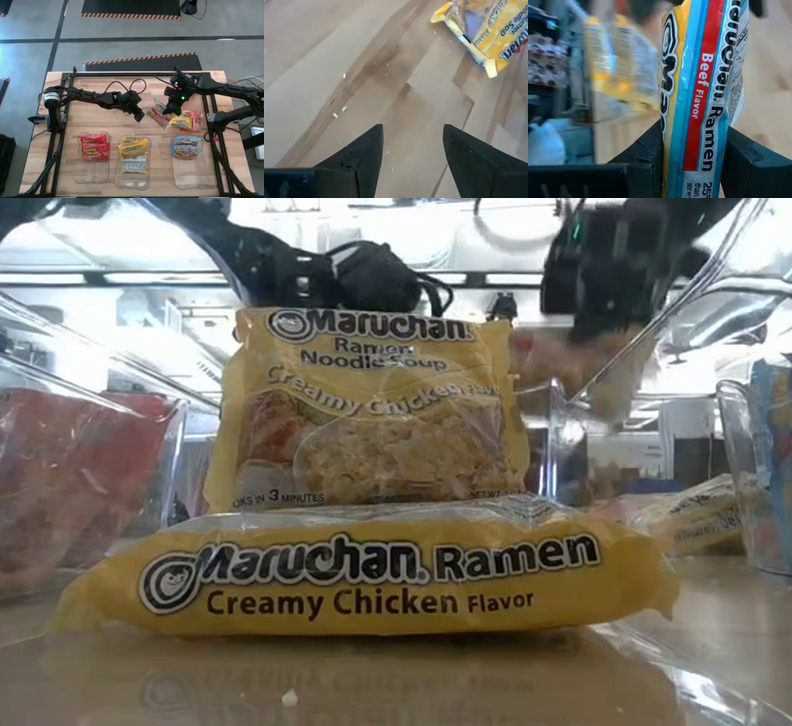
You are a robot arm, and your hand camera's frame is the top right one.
The spot at pixel (623, 132) lies at roughly 415 millimetres from the camera.
The actual distance between the Beef Flavor packet at (702, 71) and the spot at pixel (681, 128) is close to 23 millimetres.
Of the two, the spot at pixel (763, 85) and the Beef Flavor packet at (702, 71), the farther is the spot at pixel (763, 85).
Going straight from the spot at pixel (778, 139) to the spot at pixel (763, 85) covers 73 millimetres.
